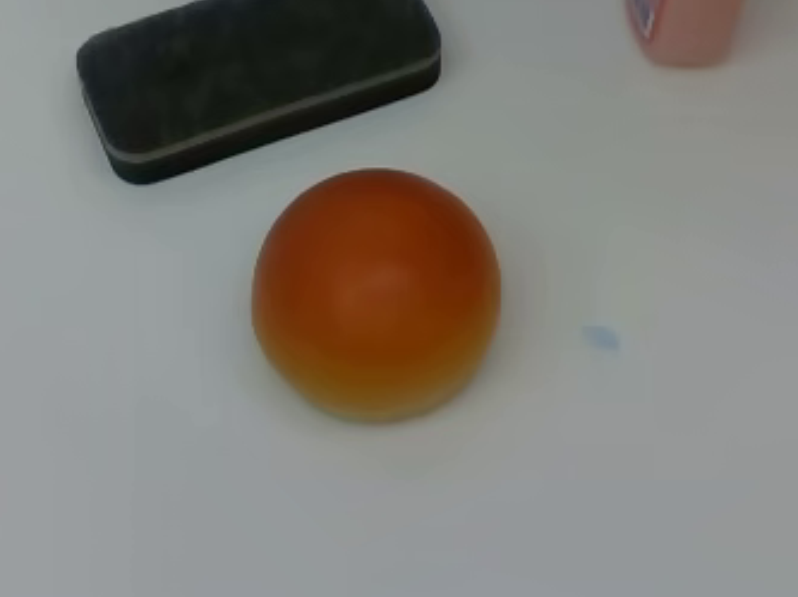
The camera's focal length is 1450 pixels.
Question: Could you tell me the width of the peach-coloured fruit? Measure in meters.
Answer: 0.067 m

